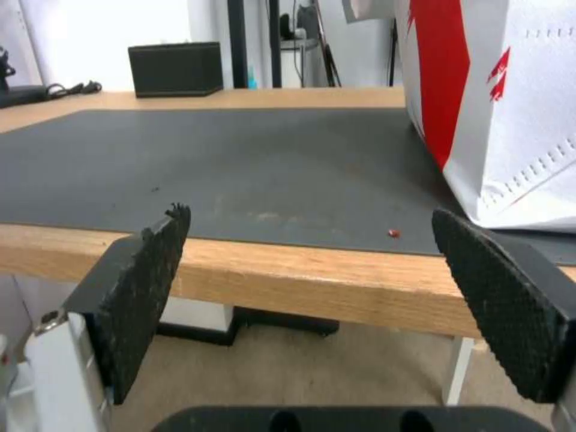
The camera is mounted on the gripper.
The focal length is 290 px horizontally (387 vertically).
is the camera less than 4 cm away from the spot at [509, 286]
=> no
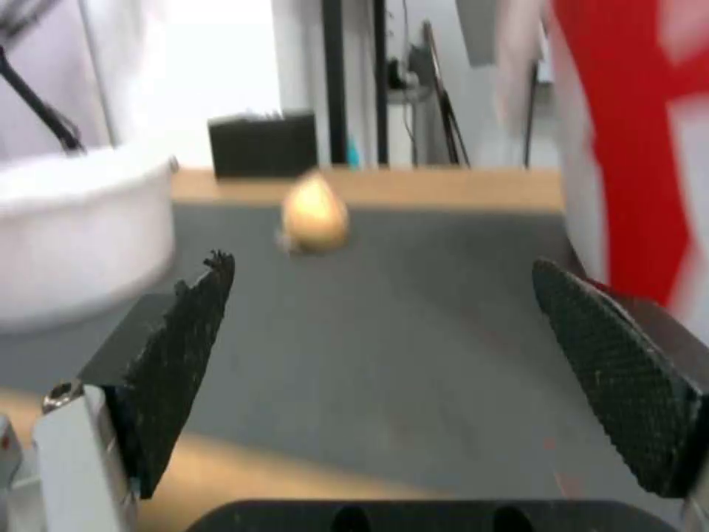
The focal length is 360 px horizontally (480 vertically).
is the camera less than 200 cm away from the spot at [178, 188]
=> yes
